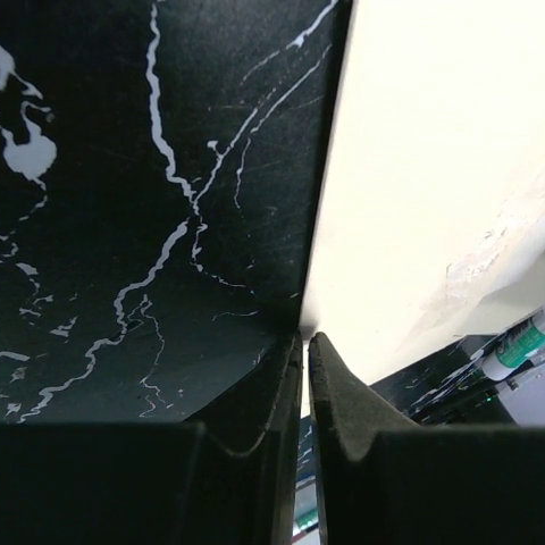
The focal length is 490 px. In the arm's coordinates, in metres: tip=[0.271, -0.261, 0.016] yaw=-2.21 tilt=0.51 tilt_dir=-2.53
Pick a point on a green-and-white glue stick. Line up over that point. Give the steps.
Green-and-white glue stick: pixel (525, 340)
Going straight down, the gripper lands at: (301, 333)
Offset right in the image: about 0.159 m
Offset up in the image: about -0.162 m
Image right, in the arm's axes = (cos(yaw), sin(yaw)) = (cos(-2.21), sin(-2.21)) = (-0.597, -0.803)
Image up, in the arm's axes = (-sin(yaw), cos(yaw)) = (0.803, -0.597)
Move = offset right * image right + offset up * image up = 0.159 * (-0.597, -0.803) + (-0.162) * (0.803, -0.597) = (-0.225, -0.031) m
Target = tip + move = (0.271, -0.261) + (-0.225, -0.031) = (0.046, -0.292) m
Length of the move = sqrt((-0.225)^2 + (-0.031)^2) = 0.227 m
Lined up before the move (within 0.02 m)? 0.227 >= 0.02, so no
